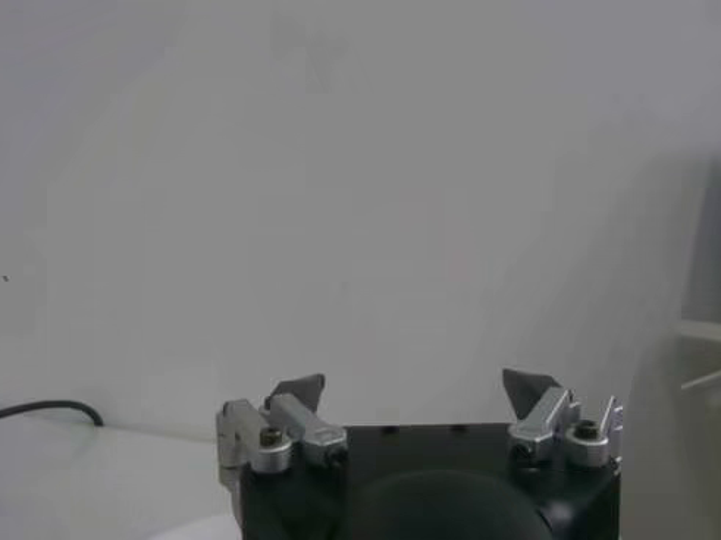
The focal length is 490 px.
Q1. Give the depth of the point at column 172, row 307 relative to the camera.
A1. Approximately 0.512 metres

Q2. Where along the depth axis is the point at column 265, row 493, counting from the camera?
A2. Approximately 0.131 metres

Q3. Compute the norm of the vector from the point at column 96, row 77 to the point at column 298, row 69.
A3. Approximately 0.199 metres

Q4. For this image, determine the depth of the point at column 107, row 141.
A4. Approximately 0.507 metres

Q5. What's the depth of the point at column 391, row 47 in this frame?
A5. Approximately 0.523 metres

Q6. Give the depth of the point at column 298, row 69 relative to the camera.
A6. Approximately 0.517 metres

